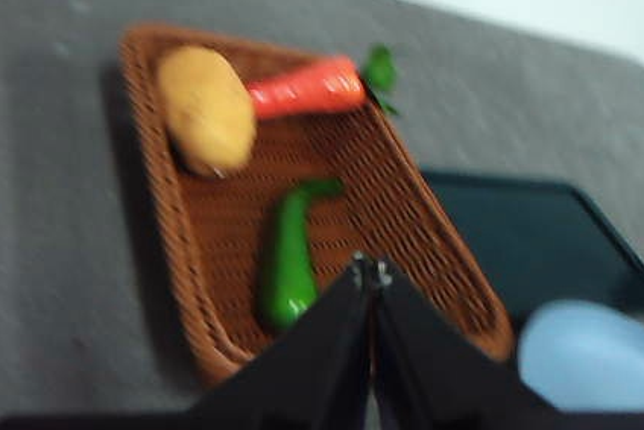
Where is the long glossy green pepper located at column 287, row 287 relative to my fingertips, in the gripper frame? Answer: left: 4.6cm; down: 13.5cm; forward: 20.9cm
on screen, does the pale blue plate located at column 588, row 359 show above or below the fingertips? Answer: below
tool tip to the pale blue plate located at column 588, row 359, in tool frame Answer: right: 16.0cm; down: 25.7cm; forward: 30.6cm
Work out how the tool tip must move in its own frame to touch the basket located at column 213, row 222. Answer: left: 9.8cm; down: 12.6cm; forward: 26.9cm
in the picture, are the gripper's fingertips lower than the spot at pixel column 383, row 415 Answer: no
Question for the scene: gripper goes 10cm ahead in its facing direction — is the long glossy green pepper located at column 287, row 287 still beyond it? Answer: yes
